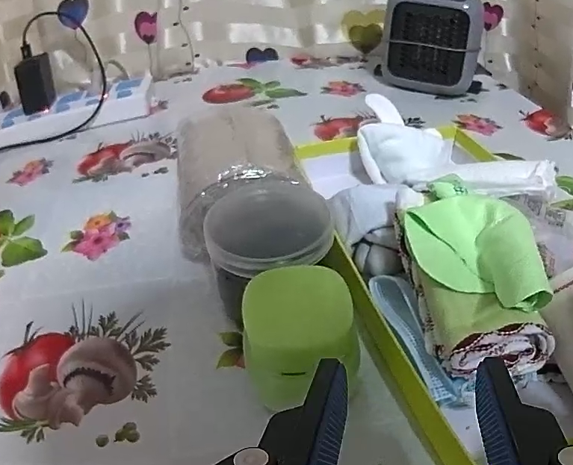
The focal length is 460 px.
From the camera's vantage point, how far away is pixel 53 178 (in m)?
0.421

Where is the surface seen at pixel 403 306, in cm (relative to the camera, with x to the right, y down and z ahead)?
(5.9, 3.8, 22.9)

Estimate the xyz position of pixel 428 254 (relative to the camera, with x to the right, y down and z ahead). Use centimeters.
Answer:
(6.4, 1.0, 20.1)

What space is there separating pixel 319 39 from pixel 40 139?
40.3cm

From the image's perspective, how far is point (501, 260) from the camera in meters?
0.181

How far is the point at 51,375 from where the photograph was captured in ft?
0.794

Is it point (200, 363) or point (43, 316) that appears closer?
point (200, 363)

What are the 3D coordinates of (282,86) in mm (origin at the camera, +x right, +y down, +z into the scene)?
(-12, -184, 568)

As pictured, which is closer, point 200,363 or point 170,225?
point 200,363

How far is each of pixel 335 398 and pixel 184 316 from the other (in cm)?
18.4

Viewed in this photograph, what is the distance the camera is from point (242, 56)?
63.4 cm

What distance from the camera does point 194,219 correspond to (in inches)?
10.96

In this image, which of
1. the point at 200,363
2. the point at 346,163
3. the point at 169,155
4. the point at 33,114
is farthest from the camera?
the point at 33,114

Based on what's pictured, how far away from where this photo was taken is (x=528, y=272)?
0.163 meters

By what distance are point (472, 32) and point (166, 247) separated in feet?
1.337

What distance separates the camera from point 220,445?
0.674 feet

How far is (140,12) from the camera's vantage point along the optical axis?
56.6cm

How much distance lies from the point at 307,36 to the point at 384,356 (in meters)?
0.525

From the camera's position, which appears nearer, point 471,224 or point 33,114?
point 471,224

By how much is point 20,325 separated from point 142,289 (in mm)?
95

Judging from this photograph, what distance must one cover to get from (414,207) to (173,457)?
0.178 m

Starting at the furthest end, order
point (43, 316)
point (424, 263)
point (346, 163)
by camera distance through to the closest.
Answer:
1. point (346, 163)
2. point (43, 316)
3. point (424, 263)

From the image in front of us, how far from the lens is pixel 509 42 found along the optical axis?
63.4 centimetres
